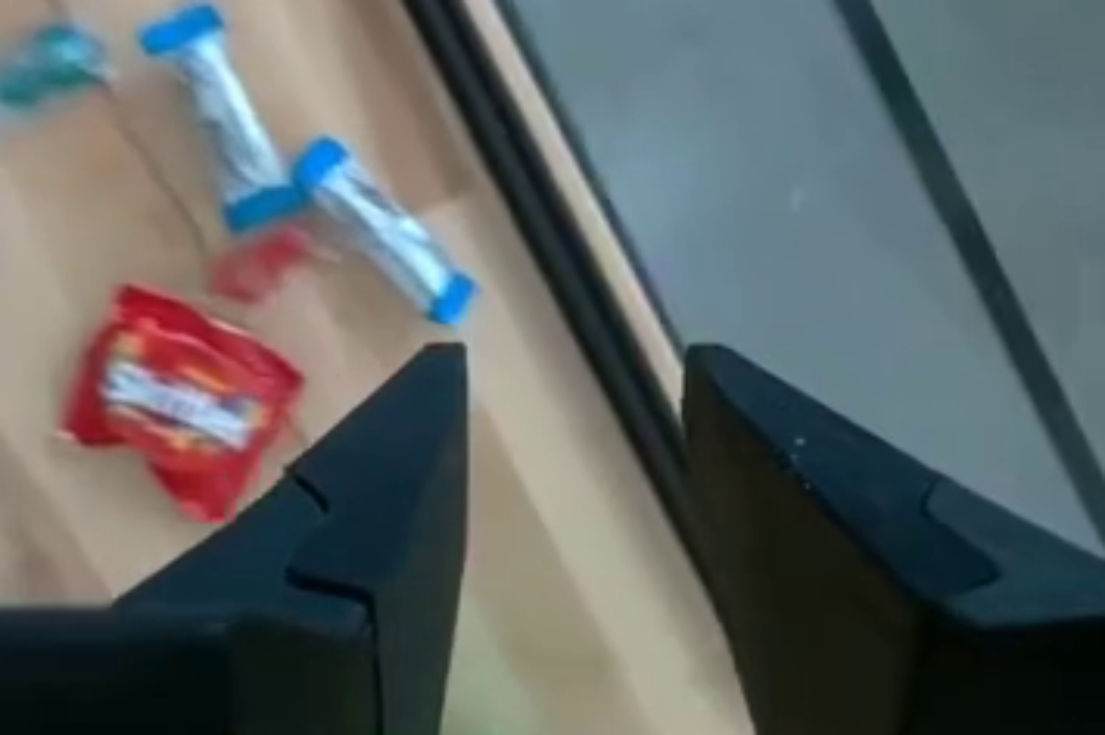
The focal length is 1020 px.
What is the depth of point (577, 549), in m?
0.444
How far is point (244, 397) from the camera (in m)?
0.393
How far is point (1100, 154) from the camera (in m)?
1.849
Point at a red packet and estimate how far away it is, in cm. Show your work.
Position in the image: (188, 390)
Edge pixels: (89, 355), (262, 447)
Size in the image = sqrt((262 - 89)**2 + (447 - 355)**2) = 196 px
Actual size ~ 7.3 cm
Depth = focal length * actual size / size in the image = 1020 * 7.3 / 196 = 38.0 cm
